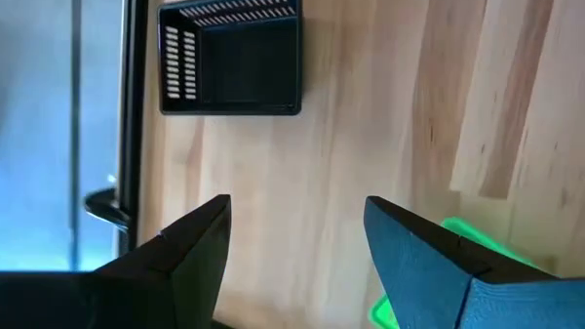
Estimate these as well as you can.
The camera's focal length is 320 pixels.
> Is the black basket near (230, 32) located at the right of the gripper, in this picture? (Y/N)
N
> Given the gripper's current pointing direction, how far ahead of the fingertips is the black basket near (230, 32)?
The black basket near (230, 32): 28.3 cm.
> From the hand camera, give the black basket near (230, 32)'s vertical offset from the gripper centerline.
Offset is 6.5 cm up.
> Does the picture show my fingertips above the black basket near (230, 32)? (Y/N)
N.
